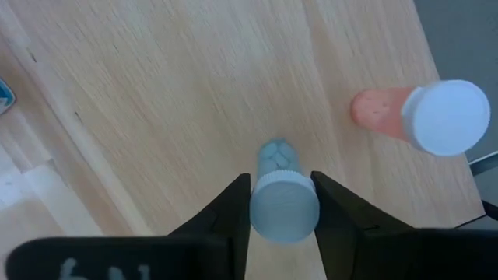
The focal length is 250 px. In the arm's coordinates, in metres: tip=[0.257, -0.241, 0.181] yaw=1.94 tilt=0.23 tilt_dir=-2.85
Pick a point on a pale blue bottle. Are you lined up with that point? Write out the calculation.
Pale blue bottle: pixel (282, 197)
Spot straight below the gripper: (276, 185)
Offset right in the picture ≈ -0.001 m
Offset up in the picture ≈ 0.003 m
Picture right, in the arm's axes = (cos(yaw), sin(yaw)) = (cos(1.94), sin(1.94)) = (-0.361, 0.933)
Picture up, in the arm's axes = (-sin(yaw), cos(yaw)) = (-0.933, -0.361)
Move = offset right * picture right + offset up * picture up = -0.001 * (-0.361, 0.933) + 0.003 * (-0.933, -0.361) = (-0.002, -0.002) m
New position = tip + move = (0.257, -0.241) + (-0.002, -0.002) = (0.255, -0.243) m
Distance to move = sqrt((-0.002)^2 + (-0.002)^2) = 0.003 m
Lined up (within 0.02 m)? 0.003 < 0.02, so yes
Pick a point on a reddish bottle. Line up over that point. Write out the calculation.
Reddish bottle: pixel (424, 115)
Spot straight below the gripper: (276, 185)
Offset right in the picture ≈ 0.047 m
Offset up in the picture ≈ 0.031 m
Picture right, in the arm's axes = (cos(yaw), sin(yaw)) = (cos(1.94), sin(1.94)) = (-0.361, 0.933)
Picture up, in the arm's axes = (-sin(yaw), cos(yaw)) = (-0.933, -0.361)
Move = offset right * picture right + offset up * picture up = 0.047 * (-0.361, 0.933) + 0.031 * (-0.933, -0.361) = (-0.046, 0.033) m
New position = tip + move = (0.257, -0.241) + (-0.046, 0.033) = (0.211, -0.208) m
Distance to move = sqrt((-0.046)^2 + 0.033^2) = 0.057 m
Lined up before the move (within 0.02 m)? 0.057 >= 0.02, so no
